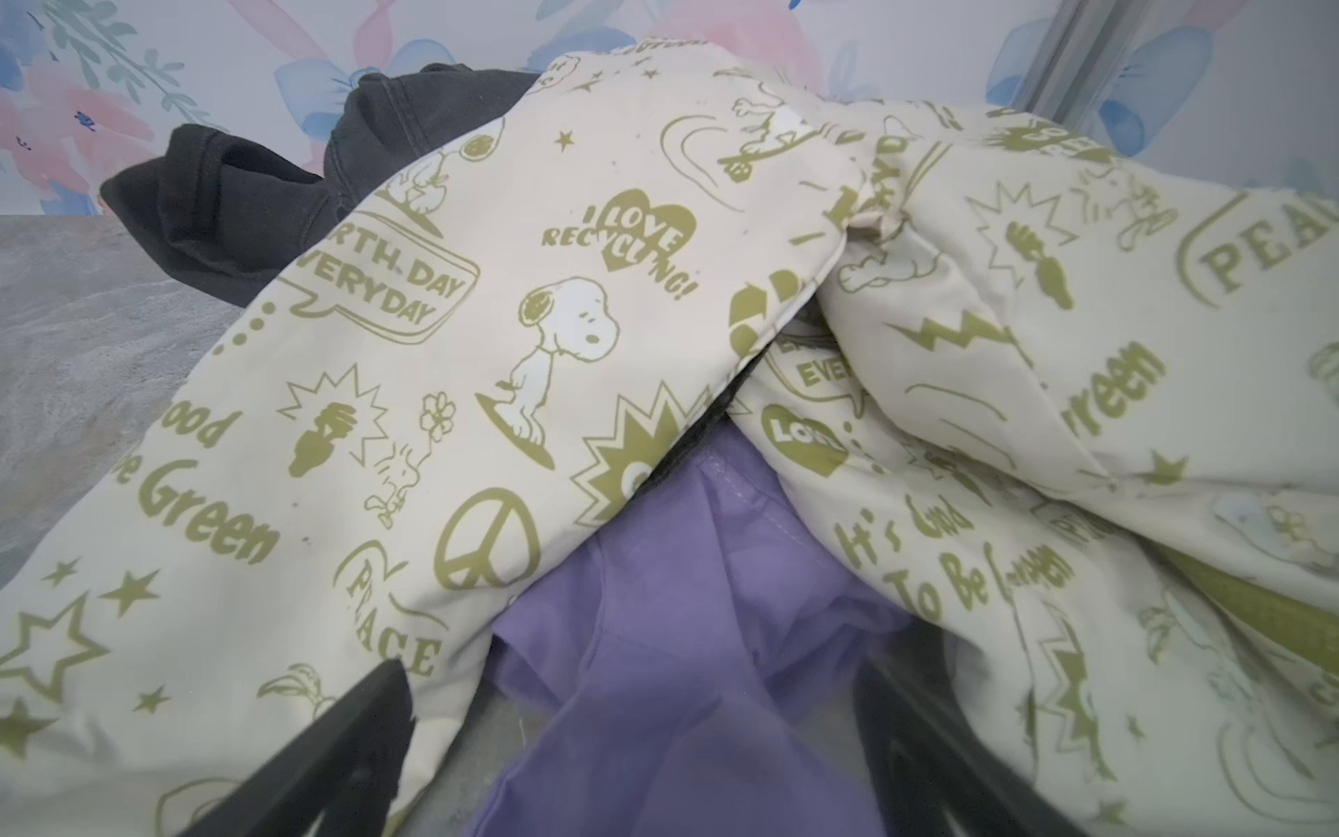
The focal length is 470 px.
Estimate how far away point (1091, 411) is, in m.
0.12
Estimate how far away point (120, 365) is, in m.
0.28
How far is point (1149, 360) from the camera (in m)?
0.12
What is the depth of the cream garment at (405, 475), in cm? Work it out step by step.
Real size: about 12.4 cm
Edges: (231, 328), (531, 582)
Size in the image = sqrt((531 - 231)^2 + (582 - 328)^2) = 393 px
Distance from the camera = focal length * real size / size in the image = 470 * 12.4 / 393 = 14.8 cm
